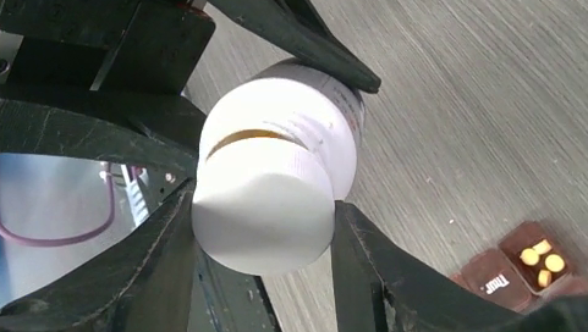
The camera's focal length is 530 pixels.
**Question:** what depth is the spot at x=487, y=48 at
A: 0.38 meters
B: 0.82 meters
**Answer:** A

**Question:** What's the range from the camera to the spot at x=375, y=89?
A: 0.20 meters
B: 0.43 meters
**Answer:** A

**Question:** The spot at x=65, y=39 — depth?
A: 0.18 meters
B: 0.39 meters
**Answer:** A

